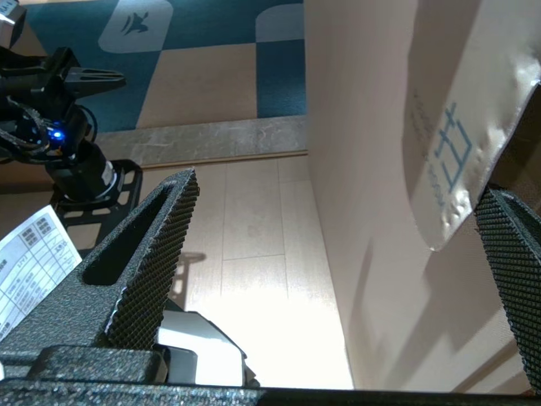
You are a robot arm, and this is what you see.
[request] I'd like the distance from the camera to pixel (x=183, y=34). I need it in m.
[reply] around 2.116 m
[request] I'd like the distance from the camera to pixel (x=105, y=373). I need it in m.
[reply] around 0.062 m
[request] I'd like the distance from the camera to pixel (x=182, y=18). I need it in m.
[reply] around 2.255 m
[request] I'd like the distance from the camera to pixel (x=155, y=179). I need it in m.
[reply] around 1.407 m
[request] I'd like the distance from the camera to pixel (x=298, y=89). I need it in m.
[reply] around 1.620 m
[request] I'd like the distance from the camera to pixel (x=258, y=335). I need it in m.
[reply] around 0.983 m
